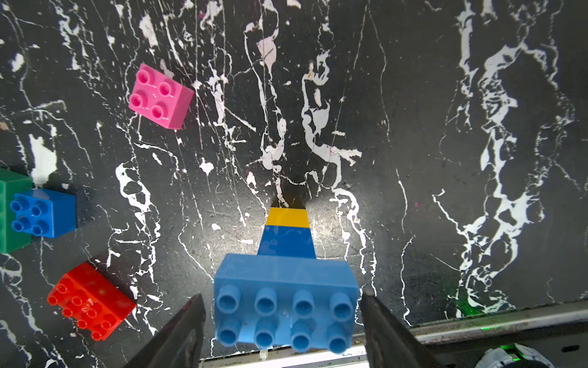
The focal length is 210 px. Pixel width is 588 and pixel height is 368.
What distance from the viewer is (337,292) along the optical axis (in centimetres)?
7.9

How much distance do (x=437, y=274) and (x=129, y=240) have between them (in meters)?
0.293

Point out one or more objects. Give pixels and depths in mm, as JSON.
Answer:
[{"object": "part-built spoon", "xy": [286, 287], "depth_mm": 79}]

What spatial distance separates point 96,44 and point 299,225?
207 mm

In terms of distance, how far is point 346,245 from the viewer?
0.189 metres

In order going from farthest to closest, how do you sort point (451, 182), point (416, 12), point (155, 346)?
point (451, 182)
point (416, 12)
point (155, 346)

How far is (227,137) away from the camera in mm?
173

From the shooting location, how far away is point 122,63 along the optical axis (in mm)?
165

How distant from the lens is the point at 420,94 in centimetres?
16.1

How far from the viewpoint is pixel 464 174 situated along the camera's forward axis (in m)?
0.173

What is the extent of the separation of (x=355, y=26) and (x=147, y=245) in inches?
9.83

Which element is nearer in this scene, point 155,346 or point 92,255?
point 155,346

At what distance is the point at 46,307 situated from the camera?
8.43 inches

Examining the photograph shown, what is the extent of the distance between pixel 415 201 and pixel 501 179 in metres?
0.071

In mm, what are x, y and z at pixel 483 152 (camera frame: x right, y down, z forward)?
(162, -26, 169)

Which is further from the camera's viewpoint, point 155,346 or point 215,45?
point 215,45

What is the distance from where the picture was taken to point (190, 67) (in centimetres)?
16.3

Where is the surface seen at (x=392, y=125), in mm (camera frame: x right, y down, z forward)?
(87, -46, 167)
